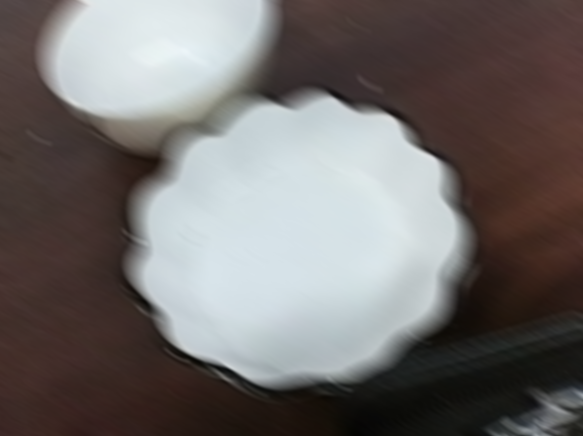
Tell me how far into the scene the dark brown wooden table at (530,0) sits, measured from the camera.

Looks like 0.355 m.

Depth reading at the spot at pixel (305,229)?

Estimated at 0.265 m.

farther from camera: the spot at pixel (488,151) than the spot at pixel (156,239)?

Yes

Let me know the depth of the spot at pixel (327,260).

Its depth is about 0.257 m.

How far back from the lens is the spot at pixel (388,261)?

It's about 0.254 m away.

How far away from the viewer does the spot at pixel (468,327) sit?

Approximately 0.242 m.

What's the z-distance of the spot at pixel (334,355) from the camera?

Roughly 0.233 m.

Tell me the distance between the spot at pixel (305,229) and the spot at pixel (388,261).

It comes to 0.041 m.

